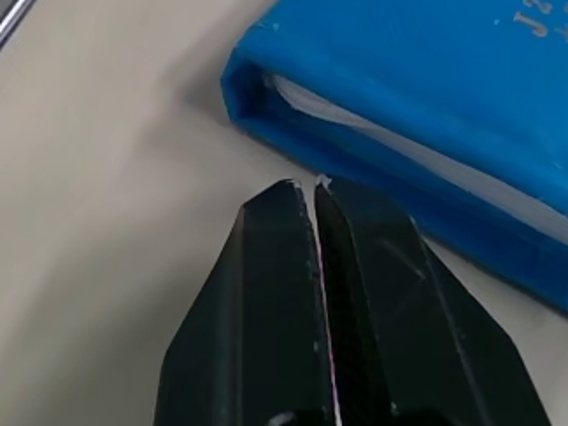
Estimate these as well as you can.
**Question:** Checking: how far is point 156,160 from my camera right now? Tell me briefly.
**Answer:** Looks like 12.3 centimetres.

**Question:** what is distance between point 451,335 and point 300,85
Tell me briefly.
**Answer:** That's roughly 6.0 centimetres.

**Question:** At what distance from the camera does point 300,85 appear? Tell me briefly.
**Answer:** About 11.5 centimetres.

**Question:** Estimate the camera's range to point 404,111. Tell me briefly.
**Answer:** Looks like 11.1 centimetres.

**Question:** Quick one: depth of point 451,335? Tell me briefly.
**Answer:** Estimated at 6.6 centimetres.

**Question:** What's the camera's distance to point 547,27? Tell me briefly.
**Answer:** Roughly 12.9 centimetres from the viewpoint.

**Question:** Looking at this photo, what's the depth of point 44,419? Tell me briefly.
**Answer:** Estimated at 9.7 centimetres.

